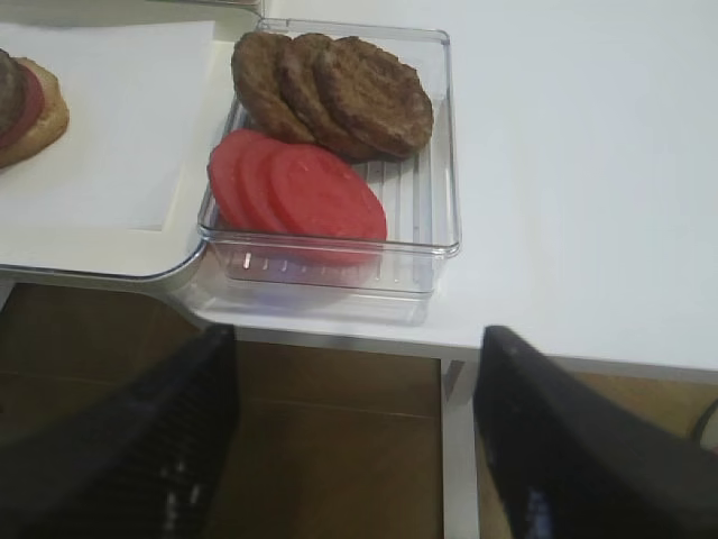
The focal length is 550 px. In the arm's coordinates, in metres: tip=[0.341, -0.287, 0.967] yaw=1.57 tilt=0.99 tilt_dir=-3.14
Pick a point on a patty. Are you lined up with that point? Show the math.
Patty: pixel (373, 92)
Going straight down, the gripper lands at: (363, 505)
Gap right in the picture ≈ 0.008 m
Gap up in the picture ≈ 0.237 m
Picture right, in the arm's axes = (cos(yaw), sin(yaw)) = (cos(1.57), sin(1.57)) = (0.001, 1.000)
Picture up, in the arm's axes = (-sin(yaw), cos(yaw)) = (-1.000, 0.001)
Move = gap right × picture right + gap up × picture up = 0.008 × (0.001, 1.000) + 0.237 × (-1.000, 0.001) = (-0.237, 0.008) m
New position = tip + move = (0.341, -0.287) + (-0.237, 0.008) = (0.104, -0.279) m
Length of the move = √((-0.237)² + 0.008²) = 0.237 m
Lined up (within 0.02 m)? 0.237 ≥ 0.02, so no
